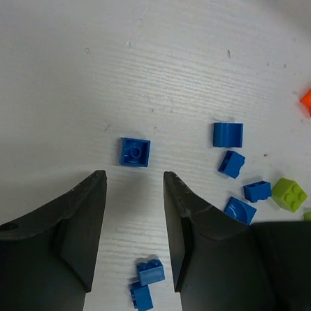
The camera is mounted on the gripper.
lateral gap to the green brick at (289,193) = Right 100 mm.
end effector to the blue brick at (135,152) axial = 18 mm.
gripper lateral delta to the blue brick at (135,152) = Left 2 mm.
